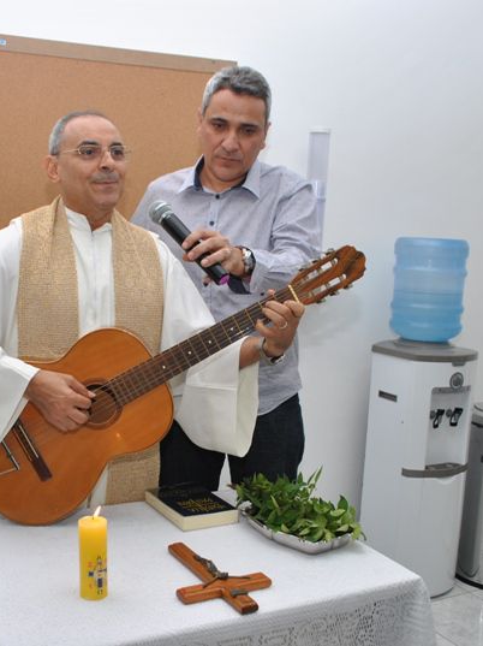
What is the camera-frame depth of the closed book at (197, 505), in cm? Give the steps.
Opposite edges: (145, 495), (238, 518)
True span parallel to the image plane ~ 23.9 cm
Span in pixels = sqrt((238 - 145)**2 + (518 - 495)**2) = 96 px
Focal length ~ 710 px
Depth = focal length * true span / span in pixels = 710 * 23.9 / 96 = 176.8 cm
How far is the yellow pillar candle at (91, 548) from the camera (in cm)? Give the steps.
Opposite edges: (97, 506), (98, 600)
True span parallel to the image plane ~ 17.6 cm
Span in pixels = sqrt((98 - 97)**2 + (600 - 506)**2) = 94 px
Depth = focal length * true span / span in pixels = 710 * 17.6 / 94 = 132.9 cm
